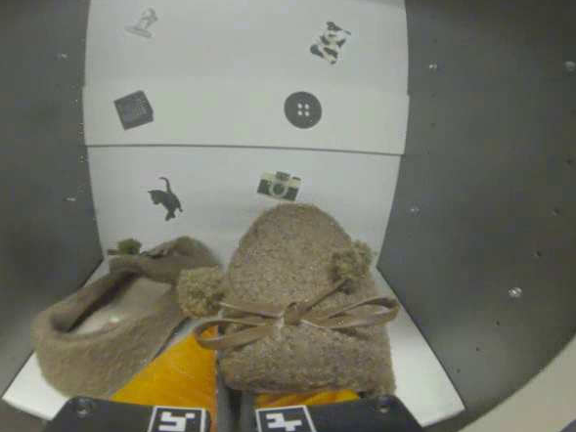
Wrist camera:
how far the white back panel at (246, 105) from the white cabinet floor at (423, 375)
Answer in a sentence. The actual distance between the white back panel at (246, 105) and the white cabinet floor at (423, 375) is close to 34.2 cm.
Which sits in front relative to the camera, the white cabinet floor at (423, 375) or the white back panel at (246, 105)? Answer in a sentence. Between the white cabinet floor at (423, 375) and the white back panel at (246, 105), the one more in the foreground is the white cabinet floor.
how far is pixel (166, 226) from pixel (68, 176) in real life
Answer in a sentence. Measured point to point, pixel (68, 176) and pixel (166, 226) are 13.1 cm apart.
Compute the depth of pixel (43, 101) in camera coordinates. Answer in a sentence. From the viewpoint of this photo, pixel (43, 101) is 19.9 cm away.
Camera-to-pixel (62, 44) range? Answer in a sentence. In camera coordinates, pixel (62, 44) has a depth of 20.6 cm.
Between pixel (1, 22) and pixel (259, 89), which is nearer the lens? Answer in a sentence. When pixel (259, 89) and pixel (1, 22) are compared by distance to the camera, the closer is pixel (1, 22).
